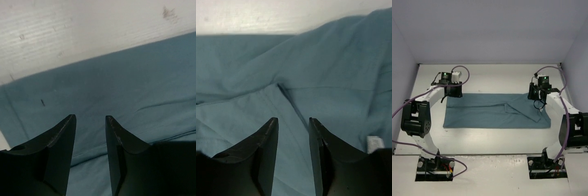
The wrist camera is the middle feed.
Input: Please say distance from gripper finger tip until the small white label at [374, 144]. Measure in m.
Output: 0.12 m
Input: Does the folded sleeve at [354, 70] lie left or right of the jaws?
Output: right
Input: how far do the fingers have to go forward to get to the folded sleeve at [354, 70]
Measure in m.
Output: 0.07 m
